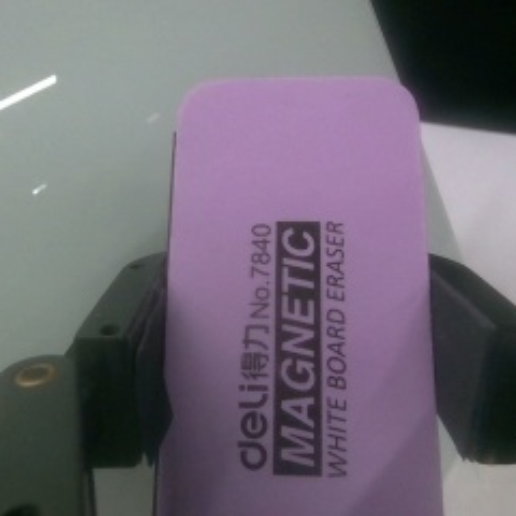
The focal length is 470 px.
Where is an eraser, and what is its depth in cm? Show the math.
Location: (304, 435)
Opposite edges: (168, 296), (428, 296)
Size in pixels = 428 - 168 = 260 px
Actual size ≈ 4.8 cm
Distance = focal length · actual size / size in pixels = 470 · 4.8 / 260 = 8.7 cm
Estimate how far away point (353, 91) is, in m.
0.09
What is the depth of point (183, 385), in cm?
8.5
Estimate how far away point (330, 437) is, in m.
0.08
